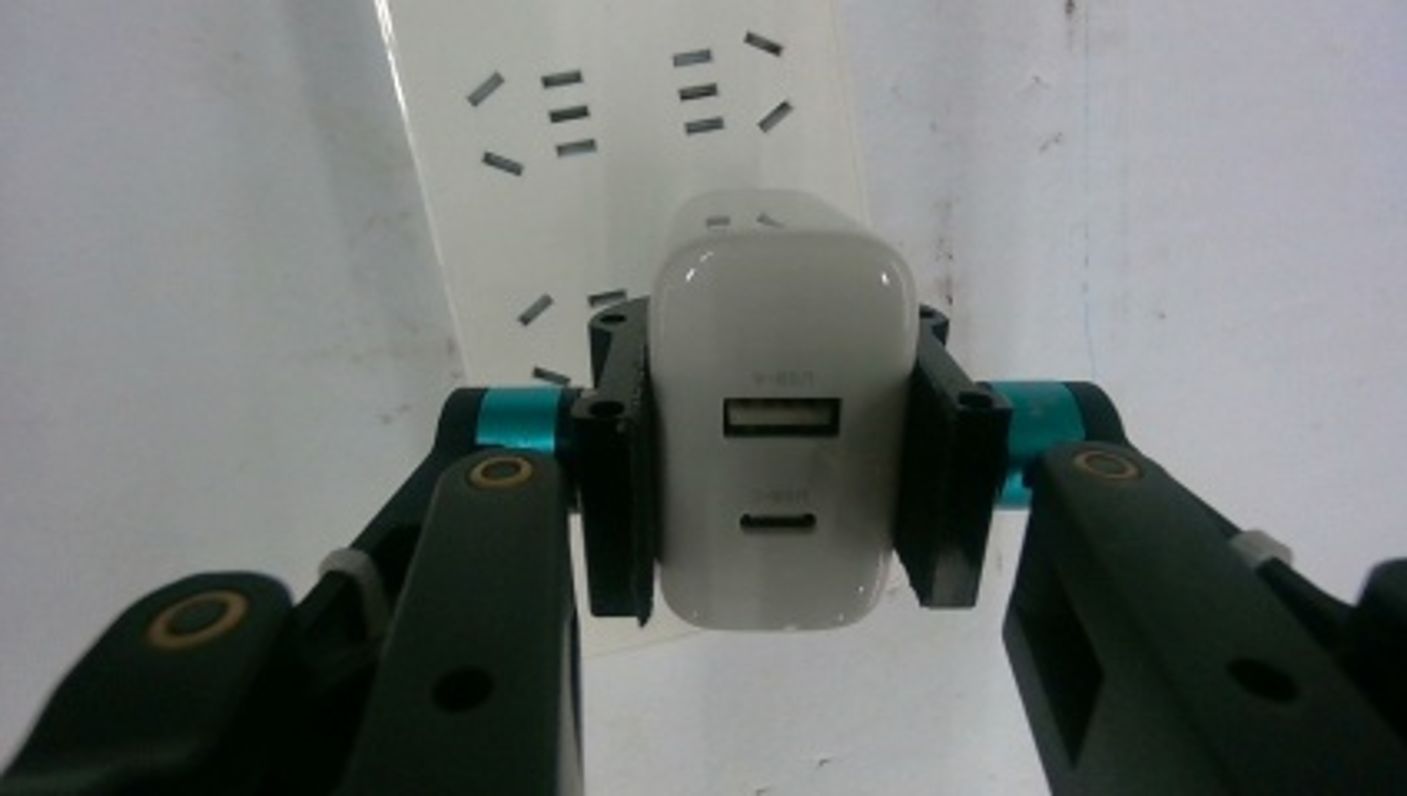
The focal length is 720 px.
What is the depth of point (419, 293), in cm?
16.8
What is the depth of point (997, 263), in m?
0.186
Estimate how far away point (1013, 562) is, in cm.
20.1
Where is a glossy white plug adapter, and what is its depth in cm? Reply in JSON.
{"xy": [784, 306], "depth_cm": 9.0}
